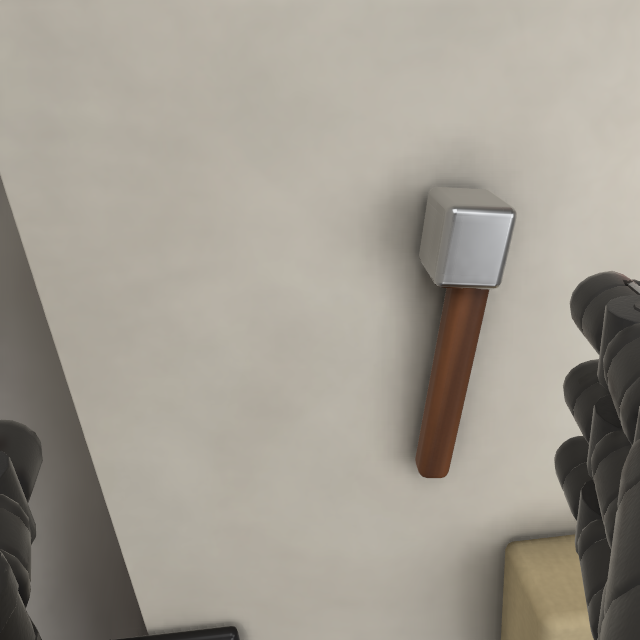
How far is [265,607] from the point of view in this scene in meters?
0.511

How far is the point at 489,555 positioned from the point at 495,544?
14mm

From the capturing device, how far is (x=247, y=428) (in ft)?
1.419

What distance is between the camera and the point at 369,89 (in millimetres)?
340

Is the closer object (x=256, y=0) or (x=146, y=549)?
(x=256, y=0)

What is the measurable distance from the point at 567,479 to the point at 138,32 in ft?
1.099

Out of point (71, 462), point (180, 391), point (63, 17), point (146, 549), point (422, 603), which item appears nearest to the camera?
point (63, 17)

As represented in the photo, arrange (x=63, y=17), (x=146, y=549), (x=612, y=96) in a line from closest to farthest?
(x=63, y=17)
(x=612, y=96)
(x=146, y=549)

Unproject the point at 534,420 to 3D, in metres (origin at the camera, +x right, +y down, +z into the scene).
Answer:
(0.181, 0.085, 0.444)

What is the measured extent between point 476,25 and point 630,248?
196 millimetres

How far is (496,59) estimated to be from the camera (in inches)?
13.25

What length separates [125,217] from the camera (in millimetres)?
363

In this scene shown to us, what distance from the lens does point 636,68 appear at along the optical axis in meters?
0.343

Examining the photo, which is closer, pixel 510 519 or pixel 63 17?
pixel 63 17

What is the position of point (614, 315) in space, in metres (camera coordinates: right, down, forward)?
(0.056, -0.001, 0.099)

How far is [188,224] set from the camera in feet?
1.203

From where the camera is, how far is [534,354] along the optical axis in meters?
0.420

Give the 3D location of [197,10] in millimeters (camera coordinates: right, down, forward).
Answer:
(-74, -187, 318)

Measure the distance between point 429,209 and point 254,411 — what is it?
209 millimetres

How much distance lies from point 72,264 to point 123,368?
0.286ft

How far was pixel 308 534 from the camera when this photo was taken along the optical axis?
479 mm

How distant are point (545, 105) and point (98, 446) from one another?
422 millimetres

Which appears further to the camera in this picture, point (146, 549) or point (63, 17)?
point (146, 549)
